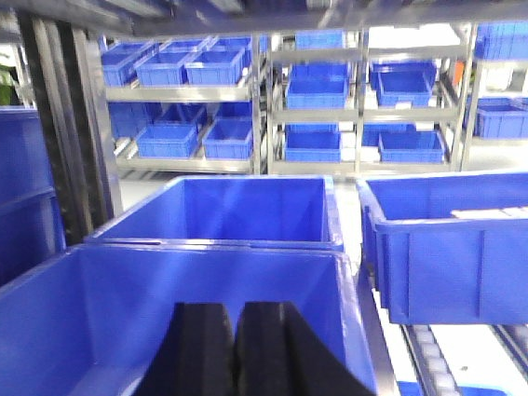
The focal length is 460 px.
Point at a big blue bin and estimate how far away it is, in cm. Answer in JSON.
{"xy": [255, 211], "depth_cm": 103.0}
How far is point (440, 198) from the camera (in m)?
0.96
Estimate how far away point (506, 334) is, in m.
0.69
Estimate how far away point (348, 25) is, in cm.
85.4
